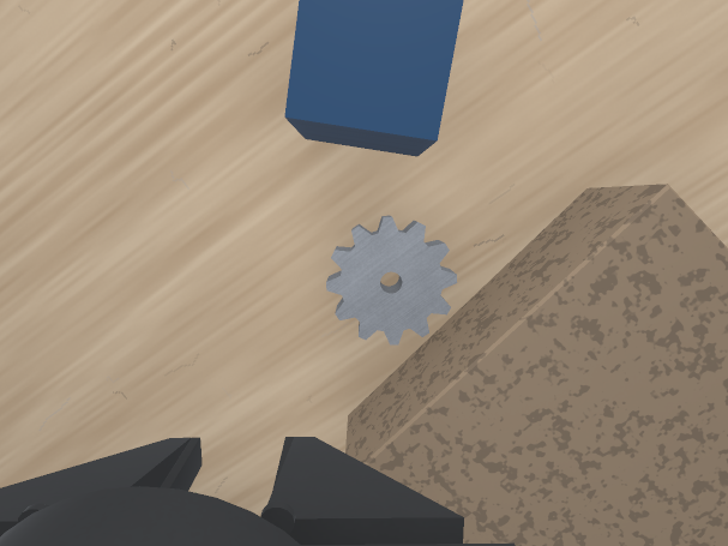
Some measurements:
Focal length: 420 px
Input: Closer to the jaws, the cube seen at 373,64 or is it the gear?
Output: the gear
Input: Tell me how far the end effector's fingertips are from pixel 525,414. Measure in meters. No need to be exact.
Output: 0.08 m
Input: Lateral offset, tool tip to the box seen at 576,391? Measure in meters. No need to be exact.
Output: right: 0.09 m
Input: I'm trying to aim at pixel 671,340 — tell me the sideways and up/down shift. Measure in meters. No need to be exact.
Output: right: 0.11 m, then up: 0.03 m
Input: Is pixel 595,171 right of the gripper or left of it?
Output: right
